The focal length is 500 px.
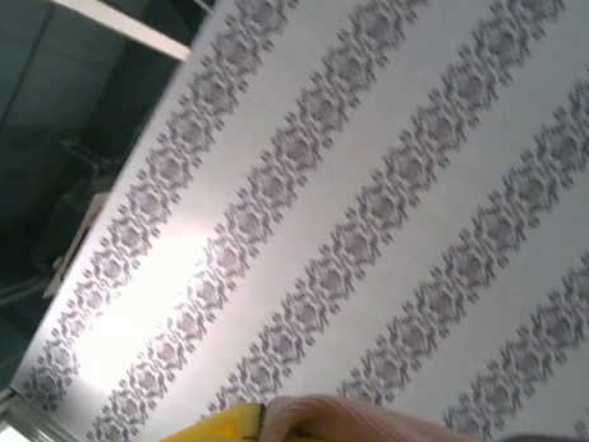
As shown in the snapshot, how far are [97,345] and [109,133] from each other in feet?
11.74

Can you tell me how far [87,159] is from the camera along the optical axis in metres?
3.96

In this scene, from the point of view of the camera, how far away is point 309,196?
2.207ft

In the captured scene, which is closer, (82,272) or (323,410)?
(323,410)

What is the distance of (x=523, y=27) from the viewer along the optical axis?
612mm

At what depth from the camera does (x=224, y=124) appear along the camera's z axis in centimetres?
67.6

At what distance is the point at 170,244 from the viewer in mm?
710

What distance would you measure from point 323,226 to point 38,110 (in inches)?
133.31

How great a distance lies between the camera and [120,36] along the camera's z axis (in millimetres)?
3713

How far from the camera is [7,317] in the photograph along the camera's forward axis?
396.7 centimetres

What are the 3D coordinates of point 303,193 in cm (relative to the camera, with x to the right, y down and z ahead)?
(1.1, -3.6, 67.4)

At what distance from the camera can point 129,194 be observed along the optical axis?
2.325ft

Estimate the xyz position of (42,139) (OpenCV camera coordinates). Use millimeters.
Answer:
(-1870, -604, 3640)

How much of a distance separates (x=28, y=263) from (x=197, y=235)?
12.893 ft

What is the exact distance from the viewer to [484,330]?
664mm

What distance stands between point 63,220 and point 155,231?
3719 mm

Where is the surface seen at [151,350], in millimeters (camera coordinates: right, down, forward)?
(-215, 195, 738)

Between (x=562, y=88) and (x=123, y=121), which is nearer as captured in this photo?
(x=562, y=88)

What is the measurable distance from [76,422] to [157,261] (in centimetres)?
31.4

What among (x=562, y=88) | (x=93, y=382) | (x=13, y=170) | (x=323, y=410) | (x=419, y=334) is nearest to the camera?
(x=323, y=410)

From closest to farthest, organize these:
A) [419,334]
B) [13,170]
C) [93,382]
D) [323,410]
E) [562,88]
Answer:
[323,410], [562,88], [419,334], [93,382], [13,170]

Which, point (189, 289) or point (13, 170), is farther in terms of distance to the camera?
point (13, 170)

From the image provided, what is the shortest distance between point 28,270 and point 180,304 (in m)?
3.82
